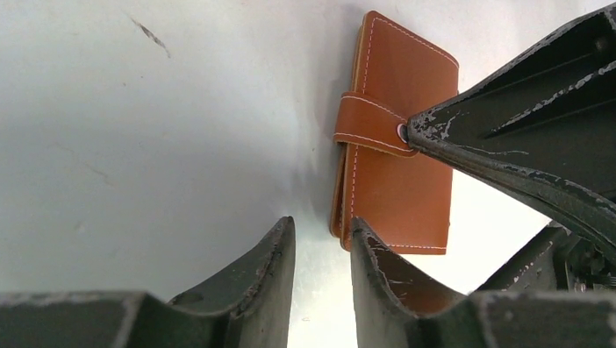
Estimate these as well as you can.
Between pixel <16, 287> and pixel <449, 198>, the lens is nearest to pixel <16, 287>.
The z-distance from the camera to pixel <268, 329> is 7.9 cm.
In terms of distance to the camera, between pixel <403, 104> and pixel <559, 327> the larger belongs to pixel <403, 104>.
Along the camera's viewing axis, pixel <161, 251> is 12.5 cm out.
